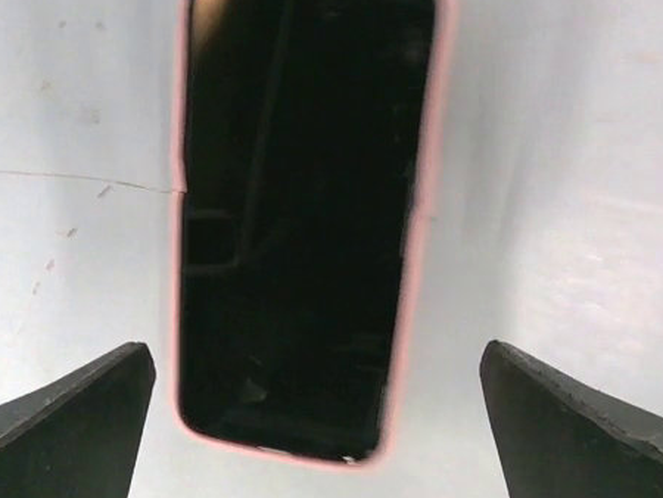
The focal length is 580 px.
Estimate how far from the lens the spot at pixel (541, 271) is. Approximately 0.174 m.
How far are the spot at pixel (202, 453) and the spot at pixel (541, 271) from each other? Approximately 0.129 m.
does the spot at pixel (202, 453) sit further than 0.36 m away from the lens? no
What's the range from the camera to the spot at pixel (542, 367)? Close to 0.123 m.
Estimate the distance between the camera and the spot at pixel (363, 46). Its depth is about 0.160 m.
